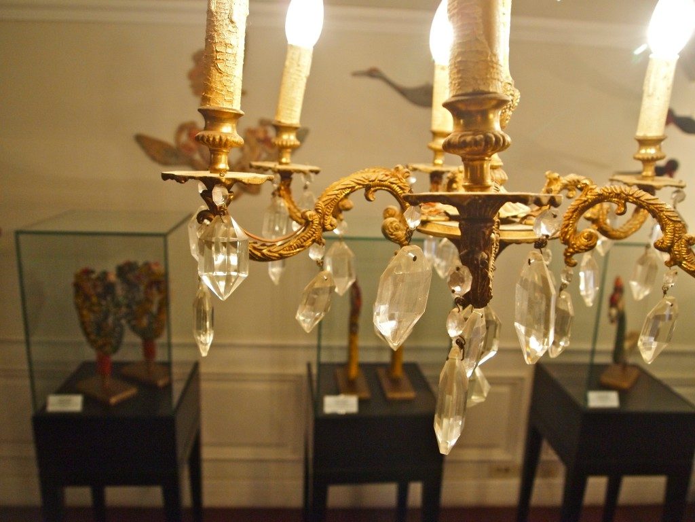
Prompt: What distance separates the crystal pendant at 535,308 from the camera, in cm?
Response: 54.5 centimeters.

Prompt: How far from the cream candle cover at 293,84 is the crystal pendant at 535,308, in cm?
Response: 31.0 centimeters.

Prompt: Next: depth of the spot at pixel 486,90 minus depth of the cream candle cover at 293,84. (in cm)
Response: -19.2 centimeters.

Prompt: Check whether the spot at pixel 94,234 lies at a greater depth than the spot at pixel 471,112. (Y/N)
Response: Y.

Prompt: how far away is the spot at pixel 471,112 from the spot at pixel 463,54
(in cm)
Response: 3.9 centimeters.

